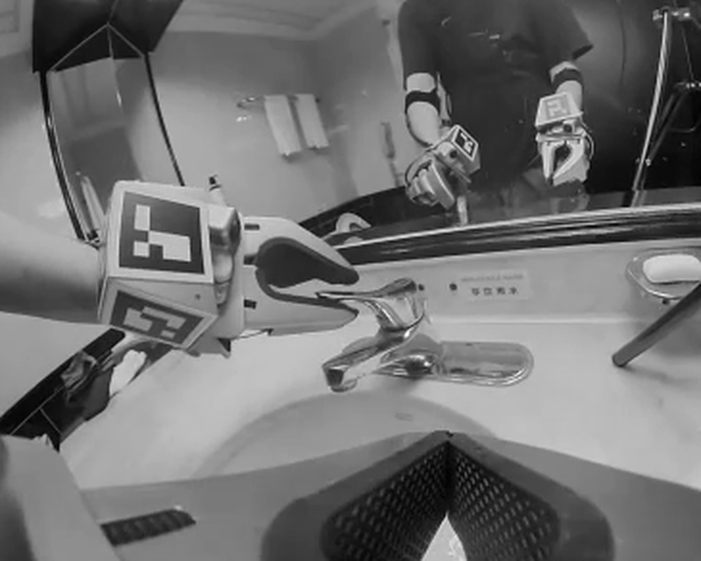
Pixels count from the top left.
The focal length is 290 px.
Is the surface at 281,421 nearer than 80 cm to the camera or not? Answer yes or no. yes
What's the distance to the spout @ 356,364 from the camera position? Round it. 26 cm
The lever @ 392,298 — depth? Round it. 30 cm
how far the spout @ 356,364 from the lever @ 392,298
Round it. 8 cm
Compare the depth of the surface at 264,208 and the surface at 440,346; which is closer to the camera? the surface at 440,346
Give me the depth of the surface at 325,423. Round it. 32 cm
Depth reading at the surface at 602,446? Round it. 15 cm
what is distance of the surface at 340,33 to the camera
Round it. 164 cm
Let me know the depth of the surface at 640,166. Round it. 26 cm
